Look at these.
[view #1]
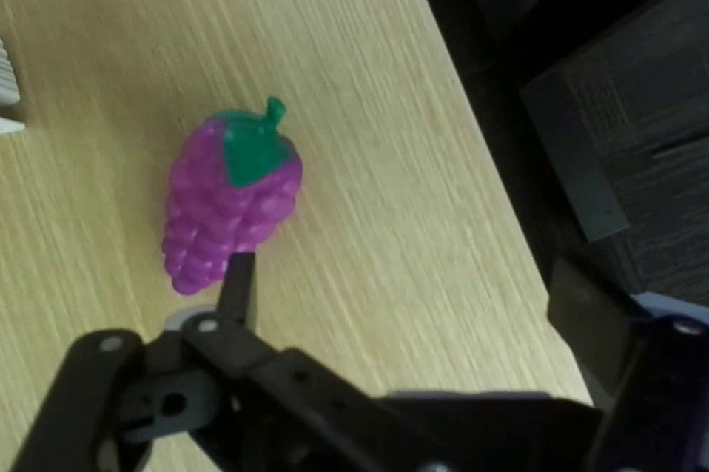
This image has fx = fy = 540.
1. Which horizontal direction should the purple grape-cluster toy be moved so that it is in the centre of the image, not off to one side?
right
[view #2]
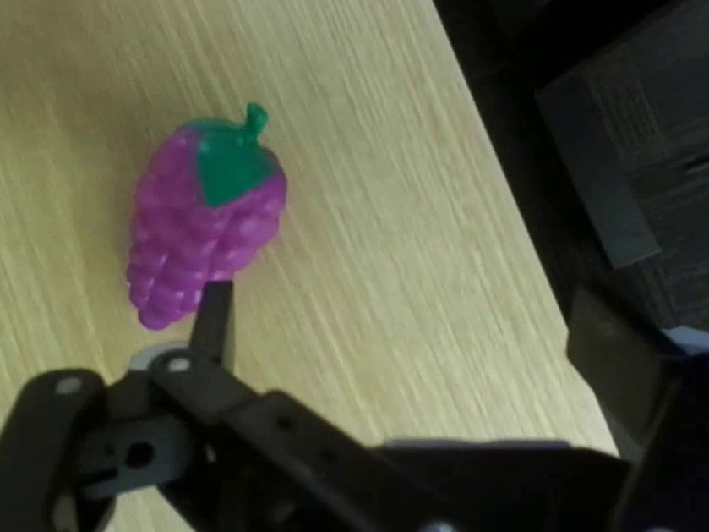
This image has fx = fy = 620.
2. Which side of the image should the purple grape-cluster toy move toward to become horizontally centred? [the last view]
right
